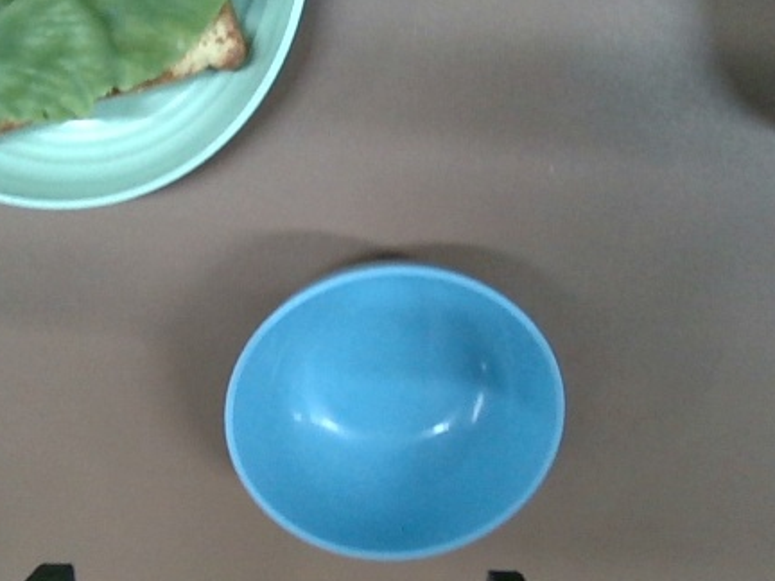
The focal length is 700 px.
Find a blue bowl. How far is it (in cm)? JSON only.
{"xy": [393, 413], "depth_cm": 33.0}
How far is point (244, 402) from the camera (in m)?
0.288
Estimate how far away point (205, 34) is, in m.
0.247
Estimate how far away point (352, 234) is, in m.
0.304
